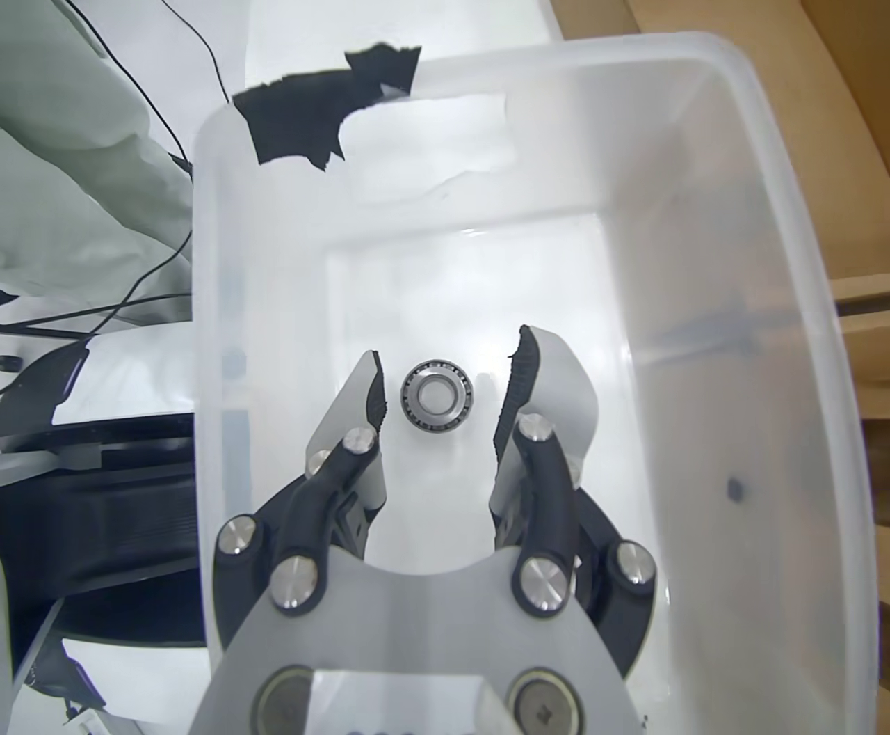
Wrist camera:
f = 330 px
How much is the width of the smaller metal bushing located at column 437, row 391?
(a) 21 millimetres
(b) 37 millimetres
b
